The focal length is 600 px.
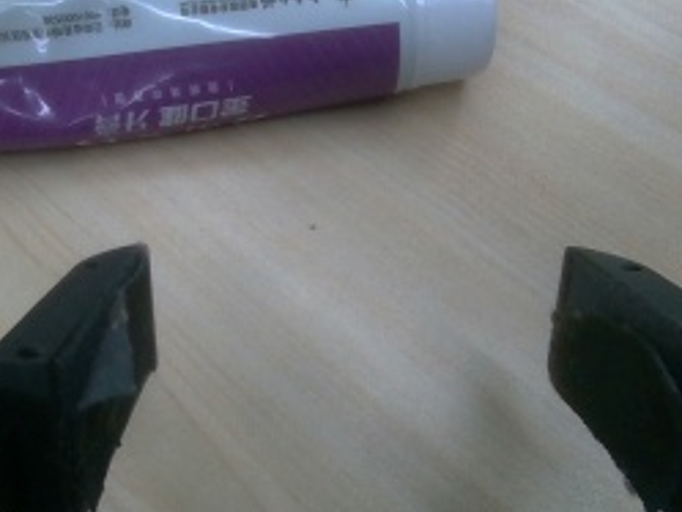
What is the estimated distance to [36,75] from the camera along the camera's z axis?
5.17 inches

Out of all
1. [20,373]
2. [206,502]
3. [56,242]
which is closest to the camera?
[20,373]

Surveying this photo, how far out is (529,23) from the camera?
17.3cm

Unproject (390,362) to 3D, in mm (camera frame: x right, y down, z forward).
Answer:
(10, 23, 130)

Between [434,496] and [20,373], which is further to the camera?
[434,496]

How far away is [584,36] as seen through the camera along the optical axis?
0.17 m

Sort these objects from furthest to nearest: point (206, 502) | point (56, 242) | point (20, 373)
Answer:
1. point (56, 242)
2. point (206, 502)
3. point (20, 373)

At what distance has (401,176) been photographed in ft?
0.49

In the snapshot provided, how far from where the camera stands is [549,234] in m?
0.14

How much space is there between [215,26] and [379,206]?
57mm

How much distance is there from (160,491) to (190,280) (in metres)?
0.04

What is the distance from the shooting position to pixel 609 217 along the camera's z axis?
0.484 ft

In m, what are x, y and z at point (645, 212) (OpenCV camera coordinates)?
(0.073, -0.011, 0.148)

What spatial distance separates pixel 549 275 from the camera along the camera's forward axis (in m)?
0.14

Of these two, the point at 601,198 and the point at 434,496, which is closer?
the point at 434,496

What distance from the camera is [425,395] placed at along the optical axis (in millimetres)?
128

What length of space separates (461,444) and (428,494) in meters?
0.01

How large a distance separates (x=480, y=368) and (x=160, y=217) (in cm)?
8.2

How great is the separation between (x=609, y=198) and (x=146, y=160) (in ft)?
0.38

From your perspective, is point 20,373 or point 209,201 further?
point 209,201

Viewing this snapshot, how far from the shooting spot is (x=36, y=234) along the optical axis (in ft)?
0.46

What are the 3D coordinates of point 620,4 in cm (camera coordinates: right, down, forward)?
(8.1, -7.4, 17.8)

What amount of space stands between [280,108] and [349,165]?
22mm
